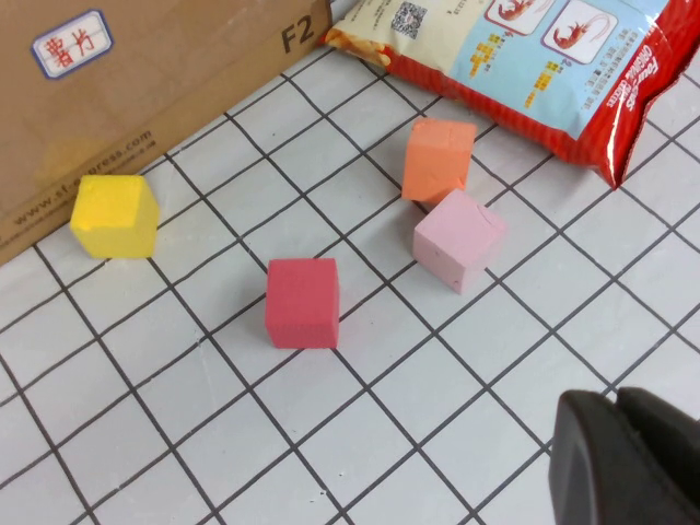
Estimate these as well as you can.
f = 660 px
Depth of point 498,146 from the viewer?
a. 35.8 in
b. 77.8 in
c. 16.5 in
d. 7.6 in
c. 16.5 in
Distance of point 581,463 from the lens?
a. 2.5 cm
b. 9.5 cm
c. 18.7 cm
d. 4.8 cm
b. 9.5 cm
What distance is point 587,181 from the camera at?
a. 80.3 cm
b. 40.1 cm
b. 40.1 cm
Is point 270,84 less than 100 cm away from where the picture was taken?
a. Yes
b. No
a. Yes
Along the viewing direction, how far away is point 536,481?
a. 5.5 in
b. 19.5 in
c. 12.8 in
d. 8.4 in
c. 12.8 in
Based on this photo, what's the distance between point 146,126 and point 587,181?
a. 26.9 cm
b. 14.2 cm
a. 26.9 cm
